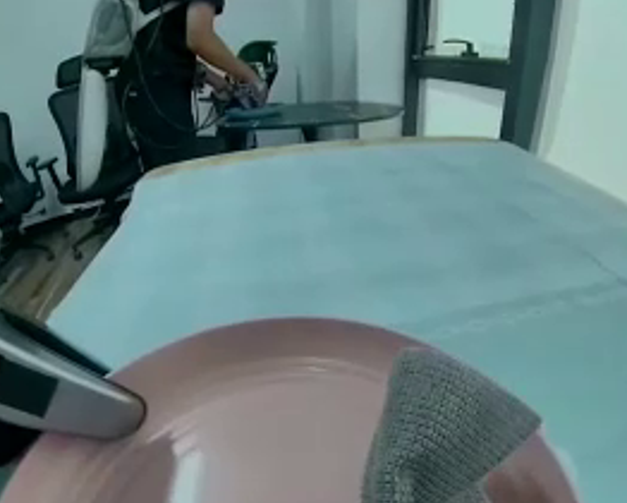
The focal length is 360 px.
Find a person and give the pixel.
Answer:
(190,25)

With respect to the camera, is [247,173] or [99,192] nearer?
[247,173]

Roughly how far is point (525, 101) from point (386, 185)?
825 mm

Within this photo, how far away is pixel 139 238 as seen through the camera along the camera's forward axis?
438 mm

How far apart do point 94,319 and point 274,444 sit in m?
0.219

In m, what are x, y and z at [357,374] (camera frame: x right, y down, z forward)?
(0.024, 0.069, 0.194)

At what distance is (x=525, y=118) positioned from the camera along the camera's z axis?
1.029m

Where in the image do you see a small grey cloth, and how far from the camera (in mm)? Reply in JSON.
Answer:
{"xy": [431, 425], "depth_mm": 106}

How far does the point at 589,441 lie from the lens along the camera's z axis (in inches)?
5.64

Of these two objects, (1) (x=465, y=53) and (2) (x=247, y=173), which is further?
(1) (x=465, y=53)

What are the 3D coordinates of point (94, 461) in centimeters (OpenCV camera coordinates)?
(-11.7, 9.9, 15.7)

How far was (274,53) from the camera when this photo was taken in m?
2.163

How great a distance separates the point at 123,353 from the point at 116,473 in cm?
11.5

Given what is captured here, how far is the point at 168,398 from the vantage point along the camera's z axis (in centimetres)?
19.4

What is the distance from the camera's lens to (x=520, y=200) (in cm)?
45.4

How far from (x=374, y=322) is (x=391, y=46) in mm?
1916

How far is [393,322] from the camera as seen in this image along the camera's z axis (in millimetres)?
254

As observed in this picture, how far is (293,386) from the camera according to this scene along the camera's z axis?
0.654 ft

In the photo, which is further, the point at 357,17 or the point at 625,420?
the point at 357,17
